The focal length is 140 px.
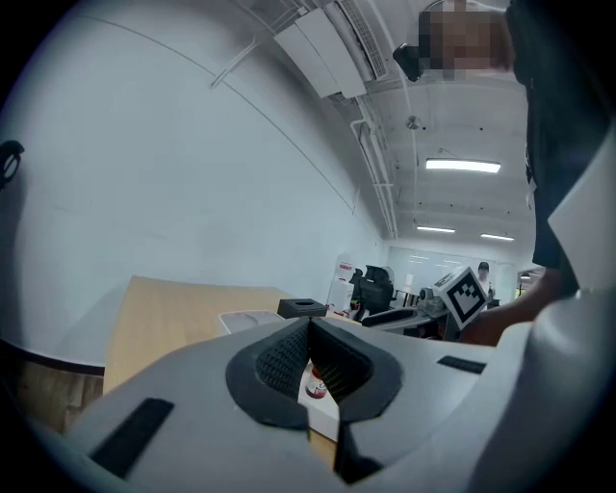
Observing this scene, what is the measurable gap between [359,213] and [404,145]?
1.706 meters

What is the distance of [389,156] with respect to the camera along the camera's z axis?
7.486ft

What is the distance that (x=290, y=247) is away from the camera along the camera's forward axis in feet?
4.634

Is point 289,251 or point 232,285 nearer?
point 232,285

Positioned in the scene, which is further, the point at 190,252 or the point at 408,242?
the point at 408,242

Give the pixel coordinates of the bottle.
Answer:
(315,386)

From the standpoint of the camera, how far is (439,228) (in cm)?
370.2

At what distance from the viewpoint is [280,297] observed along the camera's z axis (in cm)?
99.6

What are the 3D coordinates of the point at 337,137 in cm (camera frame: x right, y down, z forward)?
(43.3, -167.7, 191.7)

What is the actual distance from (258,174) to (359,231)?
8.022 feet

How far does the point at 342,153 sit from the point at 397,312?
246.8 cm

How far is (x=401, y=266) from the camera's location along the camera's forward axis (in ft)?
14.842

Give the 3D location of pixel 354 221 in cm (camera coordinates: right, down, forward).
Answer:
(86.7, -45.6, 268.4)

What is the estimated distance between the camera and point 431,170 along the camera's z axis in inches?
100.57

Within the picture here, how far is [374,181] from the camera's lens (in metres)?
2.399

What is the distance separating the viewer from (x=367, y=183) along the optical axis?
316.0cm

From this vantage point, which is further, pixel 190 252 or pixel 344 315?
pixel 344 315

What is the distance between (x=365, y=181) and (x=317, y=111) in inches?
77.56
